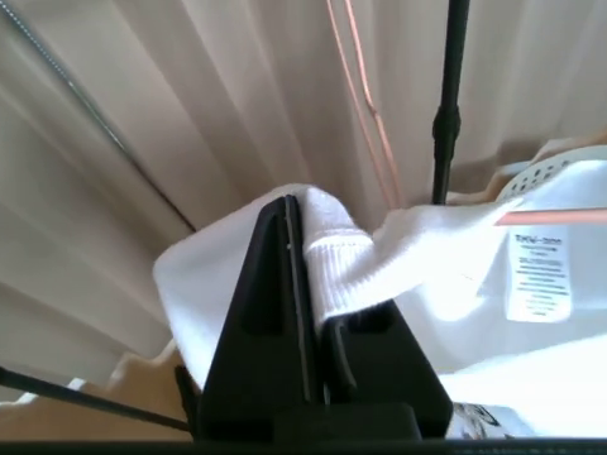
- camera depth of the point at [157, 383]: 1.306 m
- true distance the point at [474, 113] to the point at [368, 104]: 0.296 m
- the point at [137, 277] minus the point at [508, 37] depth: 0.153 m
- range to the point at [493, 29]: 0.806 m
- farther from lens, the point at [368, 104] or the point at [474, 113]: The point at [474, 113]
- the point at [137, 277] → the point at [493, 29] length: 0.938 m
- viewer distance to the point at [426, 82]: 0.856 m
